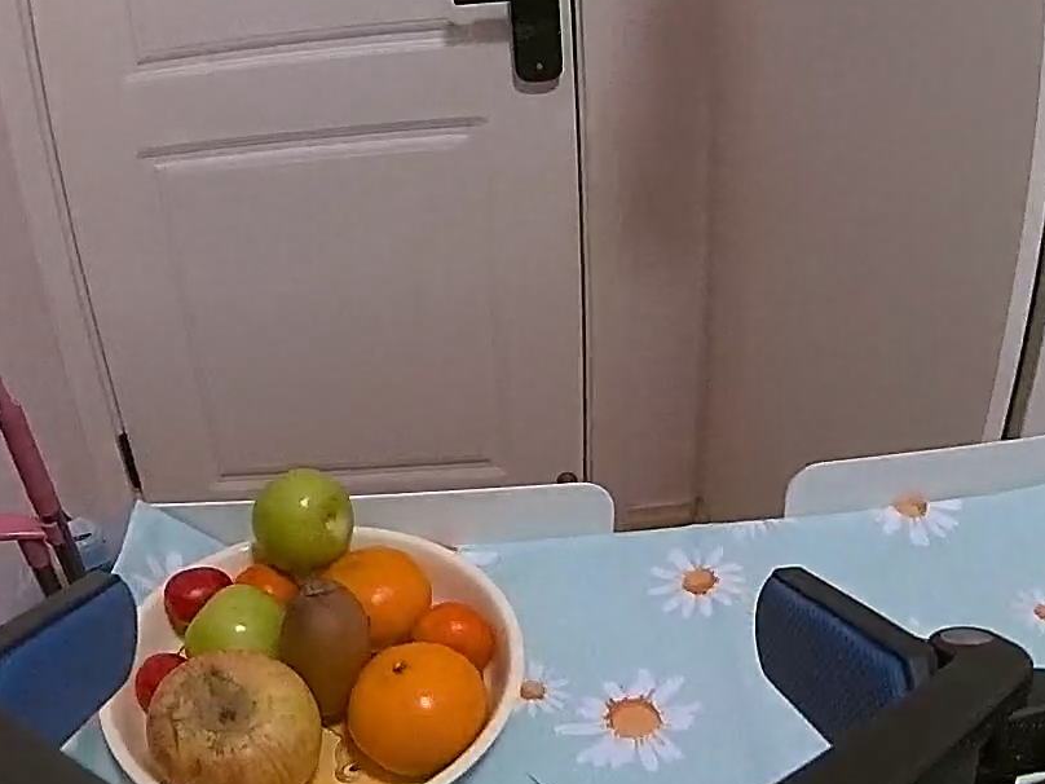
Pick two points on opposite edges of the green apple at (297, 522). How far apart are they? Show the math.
Actual span ≈ 5.2 cm
Endpoints: (251, 522), (352, 522)
Span in pixels = 352 - 251 = 101 px
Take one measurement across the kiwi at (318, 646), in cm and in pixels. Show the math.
Actual span ≈ 4.0 cm
Endpoints: (281, 631), (363, 665)
Span in pixels = sqrt((363 - 281)^2 + (665 - 631)^2) = 89 px
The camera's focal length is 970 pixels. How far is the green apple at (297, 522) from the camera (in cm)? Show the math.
Distance = focal length * actual span / span in pixels = 970 * 5.2 / 101 = 49.9 cm
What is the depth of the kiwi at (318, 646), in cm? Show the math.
Distance = focal length * actual span / span in pixels = 970 * 4.0 / 89 = 43.6 cm
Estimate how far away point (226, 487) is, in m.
1.626
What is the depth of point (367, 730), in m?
0.391
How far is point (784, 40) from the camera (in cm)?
97.6
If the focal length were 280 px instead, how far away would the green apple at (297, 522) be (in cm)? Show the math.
Distance = focal length * actual span / span in pixels = 280 * 5.2 / 101 = 14.4 cm
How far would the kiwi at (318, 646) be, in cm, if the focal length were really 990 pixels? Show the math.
Distance = focal length * actual span / span in pixels = 990 * 4.0 / 89 = 44.5 cm
